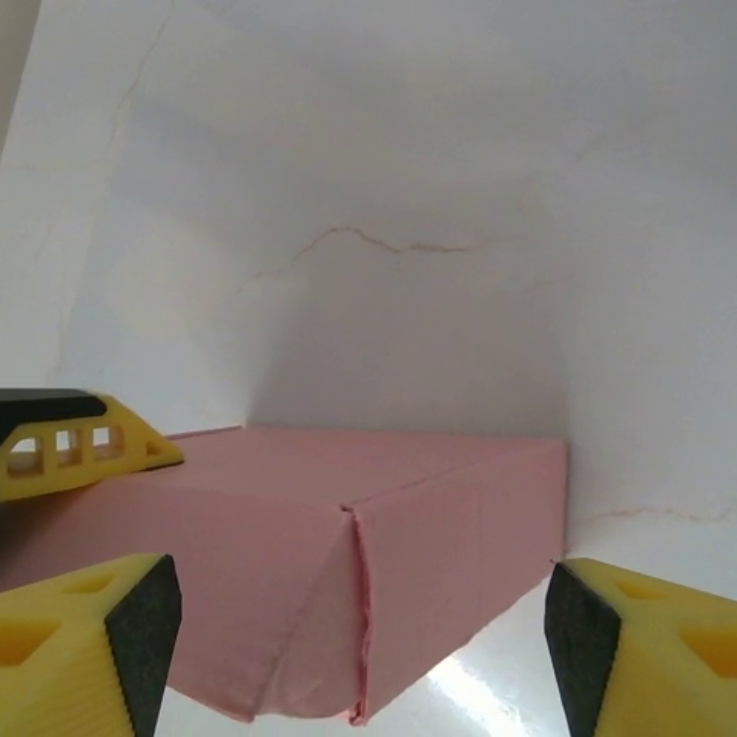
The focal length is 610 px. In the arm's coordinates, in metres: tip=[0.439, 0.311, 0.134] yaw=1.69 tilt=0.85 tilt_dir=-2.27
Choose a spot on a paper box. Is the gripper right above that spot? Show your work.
Paper box: at (373, 524)
Where the gripper would land: (596, 514)
Error right in the picture: about -0.013 m
Error up in the picture: about 0.006 m
Picture right, in the arm's axes = (cos(yaw), sin(yaw)) = (cos(1.69), sin(1.69)) = (-0.119, 0.993)
Picture up, in the arm's axes = (-sin(yaw), cos(yaw)) = (-0.993, -0.119)
Move = error right * picture right + error up * picture up = -0.013 * (-0.119, 0.993) + 0.006 * (-0.993, -0.119) = (-0.004, -0.014) m
New position = tip + move = (0.439, 0.311) + (-0.004, -0.014) = (0.435, 0.297) m
Distance to move = sqrt((-0.004)^2 + (-0.014)^2) = 0.015 m
Lined up (within 0.02 m)? 0.015 < 0.02, so yes
